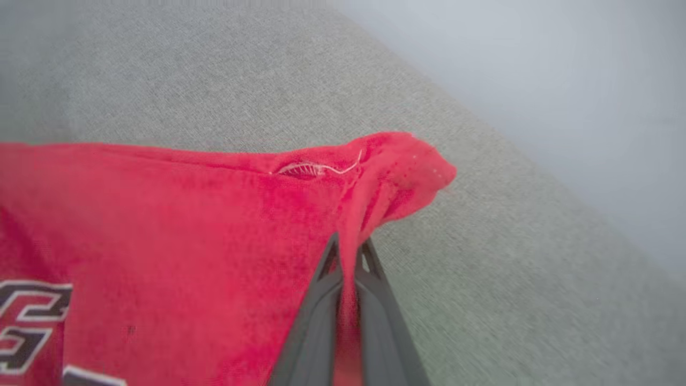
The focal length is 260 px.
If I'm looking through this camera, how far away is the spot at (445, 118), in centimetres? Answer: Roughly 22.8 centimetres from the viewpoint.
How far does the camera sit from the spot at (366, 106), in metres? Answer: It's about 0.233 metres away.
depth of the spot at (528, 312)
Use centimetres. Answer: I'd say 16.0 centimetres.
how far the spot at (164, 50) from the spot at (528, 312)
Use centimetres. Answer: Roughly 40.9 centimetres in a straight line.
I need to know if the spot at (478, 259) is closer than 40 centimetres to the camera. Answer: yes
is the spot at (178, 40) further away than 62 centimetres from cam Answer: no
